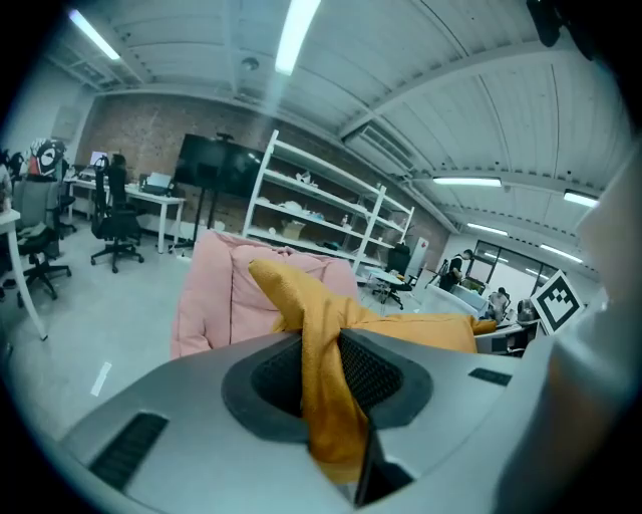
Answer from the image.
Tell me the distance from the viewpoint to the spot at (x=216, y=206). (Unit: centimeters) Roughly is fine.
Roughly 213 cm
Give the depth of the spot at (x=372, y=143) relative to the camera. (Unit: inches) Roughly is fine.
Roughly 86 in
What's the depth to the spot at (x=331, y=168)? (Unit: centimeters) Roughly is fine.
Roughly 208 cm
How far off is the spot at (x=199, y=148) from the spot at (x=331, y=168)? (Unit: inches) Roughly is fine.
Roughly 76 in
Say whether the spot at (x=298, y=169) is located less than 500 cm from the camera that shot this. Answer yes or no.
Yes
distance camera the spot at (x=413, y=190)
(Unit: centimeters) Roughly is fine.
Roughly 314 cm
